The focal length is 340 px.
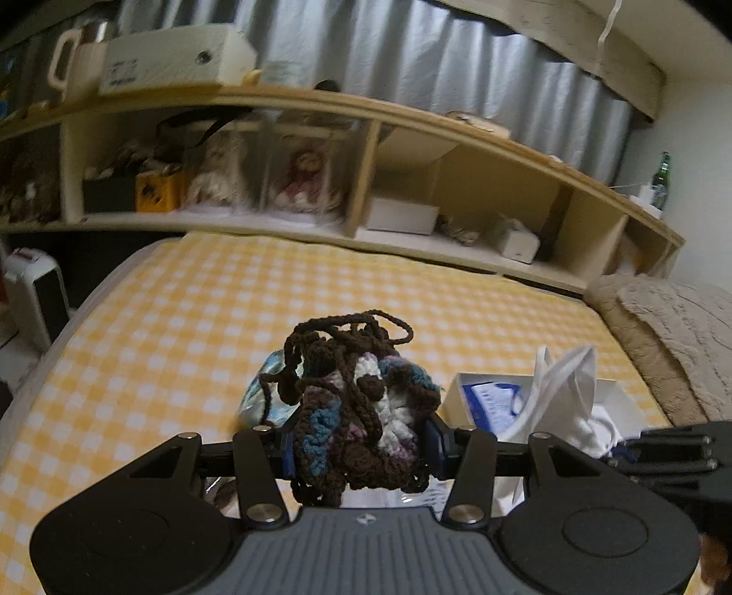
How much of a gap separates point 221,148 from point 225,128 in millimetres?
52

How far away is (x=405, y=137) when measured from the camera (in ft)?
2.092

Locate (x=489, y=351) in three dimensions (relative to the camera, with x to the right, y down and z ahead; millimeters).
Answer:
(197, 26, 516)

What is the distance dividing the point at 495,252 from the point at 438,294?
1.073 feet

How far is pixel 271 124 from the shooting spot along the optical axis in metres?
0.602

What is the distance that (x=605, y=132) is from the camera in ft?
2.629

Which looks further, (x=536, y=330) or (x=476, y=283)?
(x=476, y=283)

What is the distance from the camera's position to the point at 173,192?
62.9 cm

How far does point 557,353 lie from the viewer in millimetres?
557

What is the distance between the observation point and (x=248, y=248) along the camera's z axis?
59.6 centimetres

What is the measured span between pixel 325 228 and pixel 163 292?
37.0cm

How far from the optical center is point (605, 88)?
2.307 ft

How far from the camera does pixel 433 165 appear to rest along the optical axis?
0.744 meters

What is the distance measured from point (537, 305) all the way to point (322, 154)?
560 millimetres

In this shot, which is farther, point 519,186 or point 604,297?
point 519,186

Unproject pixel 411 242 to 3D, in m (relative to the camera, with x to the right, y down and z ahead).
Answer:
(0.105, -0.204, 0.734)

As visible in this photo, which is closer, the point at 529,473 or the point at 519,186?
the point at 529,473

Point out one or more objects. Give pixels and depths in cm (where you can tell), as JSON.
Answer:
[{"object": "beige blanket", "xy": [676, 338]}, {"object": "white appliance", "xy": [36, 298]}, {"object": "wooden headboard shelf", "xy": [366, 228]}, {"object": "yellow checked bed", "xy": [182, 320], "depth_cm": 40.1}, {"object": "shiny blue-white packet", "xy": [252, 406], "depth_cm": 29.2}]
